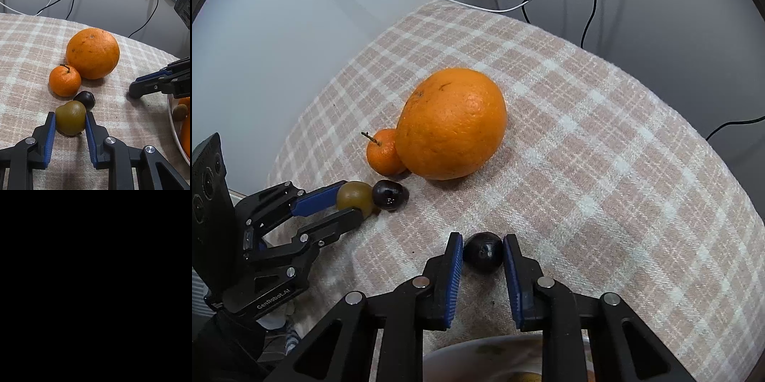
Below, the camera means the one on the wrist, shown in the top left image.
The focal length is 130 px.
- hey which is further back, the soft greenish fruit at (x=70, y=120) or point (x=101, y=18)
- Point (x=101, y=18).
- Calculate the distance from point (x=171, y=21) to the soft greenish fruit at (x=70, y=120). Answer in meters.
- 0.572 meters.
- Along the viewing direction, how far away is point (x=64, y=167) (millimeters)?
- 107 millimeters.
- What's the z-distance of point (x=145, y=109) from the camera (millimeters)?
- 191 millimeters.
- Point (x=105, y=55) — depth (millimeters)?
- 148 millimeters.
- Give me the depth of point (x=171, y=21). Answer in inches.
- 16.6 inches.
